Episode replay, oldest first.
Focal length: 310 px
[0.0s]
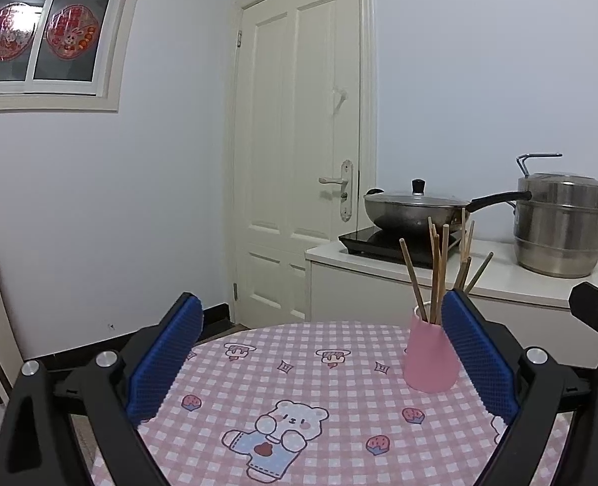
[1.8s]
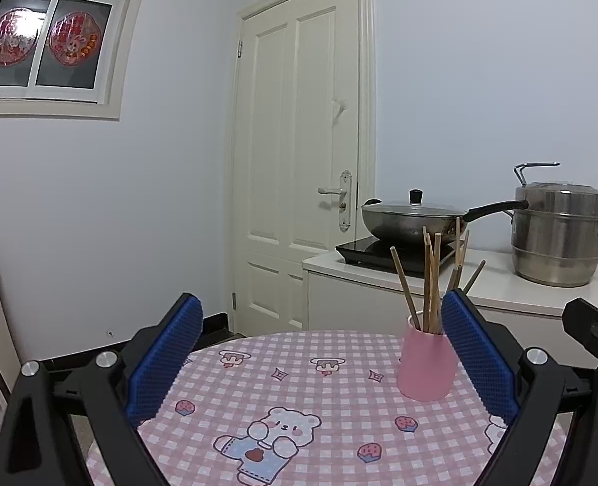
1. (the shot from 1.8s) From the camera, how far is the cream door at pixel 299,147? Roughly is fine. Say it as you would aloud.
One hundred forty-two centimetres
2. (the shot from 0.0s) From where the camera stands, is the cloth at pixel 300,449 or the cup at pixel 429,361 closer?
The cloth
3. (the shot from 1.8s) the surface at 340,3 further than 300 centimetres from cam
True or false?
False
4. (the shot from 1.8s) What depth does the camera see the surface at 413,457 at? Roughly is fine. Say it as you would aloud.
Twenty-six centimetres
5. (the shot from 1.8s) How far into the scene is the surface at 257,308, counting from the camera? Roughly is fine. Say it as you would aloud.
One hundred seventy-nine centimetres
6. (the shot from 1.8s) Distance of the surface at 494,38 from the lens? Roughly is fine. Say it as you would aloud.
Seventy-seven centimetres
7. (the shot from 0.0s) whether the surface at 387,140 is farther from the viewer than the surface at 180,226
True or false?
False
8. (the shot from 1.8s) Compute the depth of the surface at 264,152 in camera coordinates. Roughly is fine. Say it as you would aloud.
One hundred fifty-eight centimetres
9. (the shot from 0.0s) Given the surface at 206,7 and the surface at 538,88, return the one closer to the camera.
The surface at 538,88
